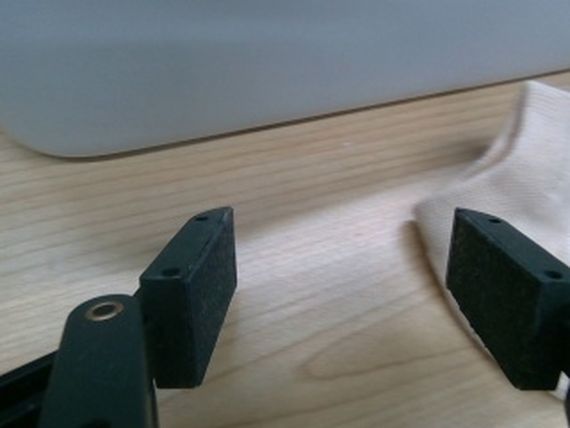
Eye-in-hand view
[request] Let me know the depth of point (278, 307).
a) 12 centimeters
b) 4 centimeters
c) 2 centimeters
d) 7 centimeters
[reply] a) 12 centimeters
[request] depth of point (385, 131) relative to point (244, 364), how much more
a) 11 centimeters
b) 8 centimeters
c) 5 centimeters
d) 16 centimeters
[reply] c) 5 centimeters
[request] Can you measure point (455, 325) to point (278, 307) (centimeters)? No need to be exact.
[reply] 5 centimeters.
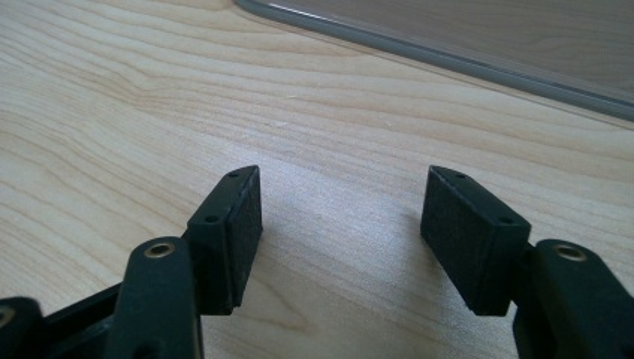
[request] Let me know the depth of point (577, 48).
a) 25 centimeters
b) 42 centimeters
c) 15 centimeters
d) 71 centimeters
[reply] c) 15 centimeters
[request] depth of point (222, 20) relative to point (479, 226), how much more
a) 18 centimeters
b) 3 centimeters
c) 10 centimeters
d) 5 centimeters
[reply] c) 10 centimeters
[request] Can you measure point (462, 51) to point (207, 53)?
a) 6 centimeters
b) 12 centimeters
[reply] b) 12 centimeters
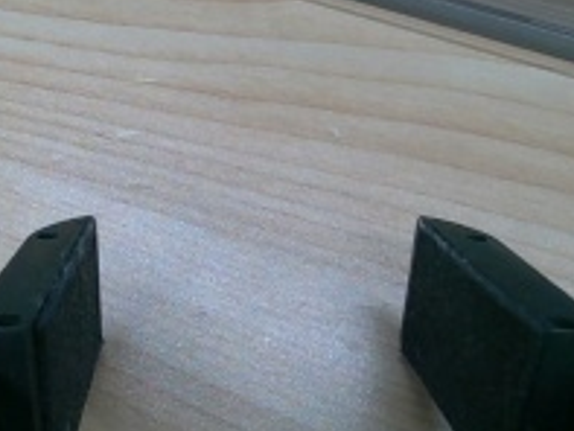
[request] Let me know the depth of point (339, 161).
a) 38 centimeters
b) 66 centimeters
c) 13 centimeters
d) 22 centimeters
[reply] c) 13 centimeters
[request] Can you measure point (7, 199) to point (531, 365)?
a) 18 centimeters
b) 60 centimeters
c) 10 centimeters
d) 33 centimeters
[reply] c) 10 centimeters
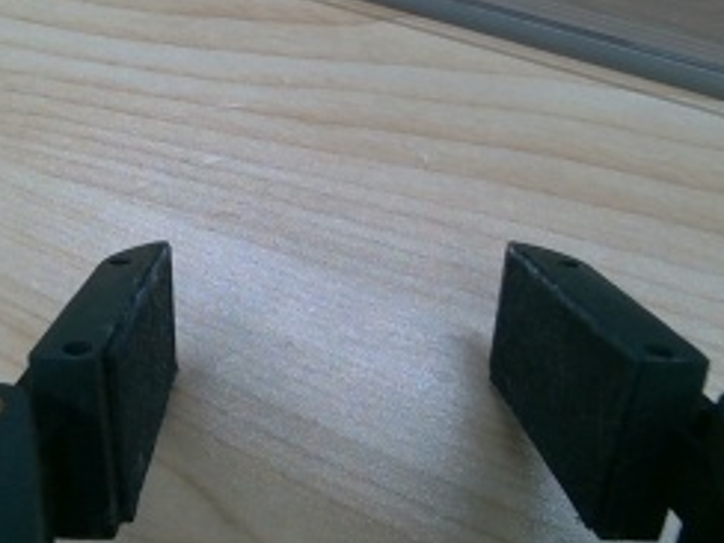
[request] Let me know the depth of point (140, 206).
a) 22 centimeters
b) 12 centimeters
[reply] b) 12 centimeters
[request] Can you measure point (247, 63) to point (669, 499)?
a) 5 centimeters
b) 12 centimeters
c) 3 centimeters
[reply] b) 12 centimeters
